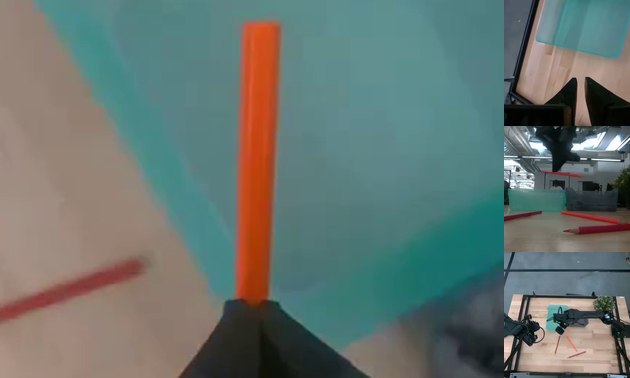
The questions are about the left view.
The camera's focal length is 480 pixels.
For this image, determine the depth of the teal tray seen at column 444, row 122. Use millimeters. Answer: 214
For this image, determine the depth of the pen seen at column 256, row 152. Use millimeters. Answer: 97
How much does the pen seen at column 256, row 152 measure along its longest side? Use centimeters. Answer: 5.7
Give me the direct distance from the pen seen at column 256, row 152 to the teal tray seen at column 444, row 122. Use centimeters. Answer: 15.6
